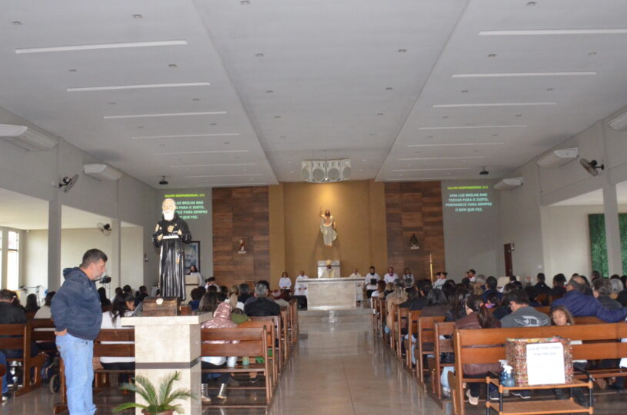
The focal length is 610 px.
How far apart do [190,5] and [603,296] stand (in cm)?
545

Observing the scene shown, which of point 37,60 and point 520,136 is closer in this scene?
point 37,60

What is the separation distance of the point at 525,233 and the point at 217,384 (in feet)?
40.2

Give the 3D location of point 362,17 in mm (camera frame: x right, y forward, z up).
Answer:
(583, 7260, 2267)

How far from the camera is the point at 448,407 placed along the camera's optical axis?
504 cm

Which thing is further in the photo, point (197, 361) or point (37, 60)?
point (37, 60)

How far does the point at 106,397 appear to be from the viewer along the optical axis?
5.93 metres

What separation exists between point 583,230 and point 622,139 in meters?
4.96

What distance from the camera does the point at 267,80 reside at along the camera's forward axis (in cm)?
956

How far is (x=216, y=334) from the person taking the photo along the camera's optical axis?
17.8 feet

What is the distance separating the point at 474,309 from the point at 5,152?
28.4 ft

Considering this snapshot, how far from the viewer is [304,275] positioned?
1881 cm

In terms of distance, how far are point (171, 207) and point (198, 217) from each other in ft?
47.4

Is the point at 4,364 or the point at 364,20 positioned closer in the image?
the point at 4,364

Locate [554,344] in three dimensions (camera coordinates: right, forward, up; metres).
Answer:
(1.57, 3.98, -0.89)

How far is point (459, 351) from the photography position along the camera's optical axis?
14.4ft

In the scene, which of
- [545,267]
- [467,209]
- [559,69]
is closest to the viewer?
[559,69]

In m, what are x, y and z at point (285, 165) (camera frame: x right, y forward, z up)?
(-0.77, 17.00, 1.19)

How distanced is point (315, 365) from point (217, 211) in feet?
40.2

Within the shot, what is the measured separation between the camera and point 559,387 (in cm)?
413

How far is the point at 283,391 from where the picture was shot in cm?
614

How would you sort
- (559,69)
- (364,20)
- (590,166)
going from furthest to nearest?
1. (590,166)
2. (559,69)
3. (364,20)

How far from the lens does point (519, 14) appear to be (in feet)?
23.5
